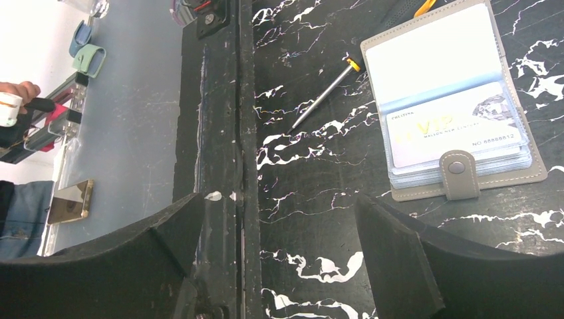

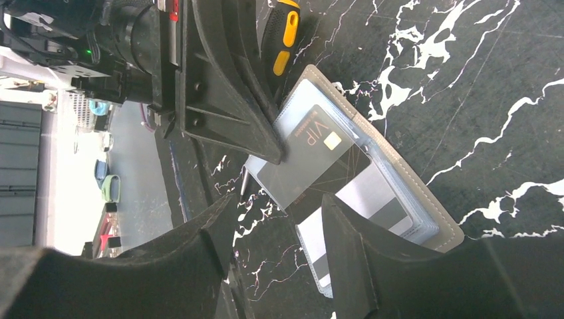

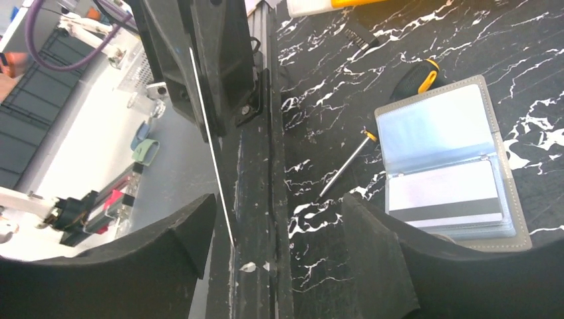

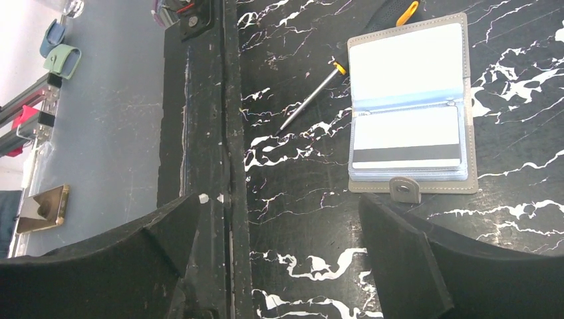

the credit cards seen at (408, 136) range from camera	10 inches
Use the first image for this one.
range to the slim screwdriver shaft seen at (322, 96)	12 inches
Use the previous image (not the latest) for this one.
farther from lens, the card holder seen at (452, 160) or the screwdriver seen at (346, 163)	the screwdriver
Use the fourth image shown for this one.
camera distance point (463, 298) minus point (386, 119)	-8 inches
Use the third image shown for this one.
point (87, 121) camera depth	92 inches
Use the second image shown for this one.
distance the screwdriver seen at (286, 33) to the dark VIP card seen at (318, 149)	4 inches
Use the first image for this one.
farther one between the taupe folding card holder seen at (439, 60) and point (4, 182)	point (4, 182)
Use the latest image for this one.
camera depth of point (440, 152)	9 inches
